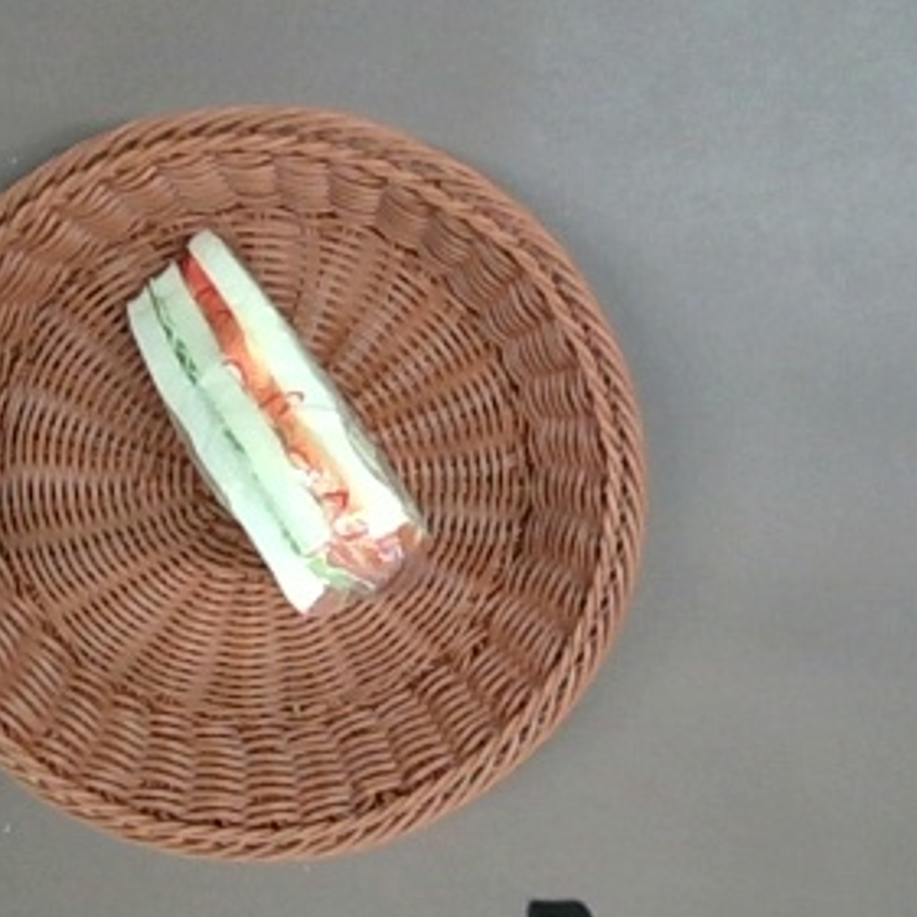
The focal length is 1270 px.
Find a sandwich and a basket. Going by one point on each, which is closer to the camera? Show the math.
Sandwich: at (275, 429), depth ≈ 42.4 cm
Basket: at (76, 696), depth ≈ 52.1 cm
Comparison: 42.4 < 52.1
Closer: sandwich
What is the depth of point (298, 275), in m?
0.497
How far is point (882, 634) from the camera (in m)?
0.556
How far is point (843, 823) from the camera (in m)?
0.574
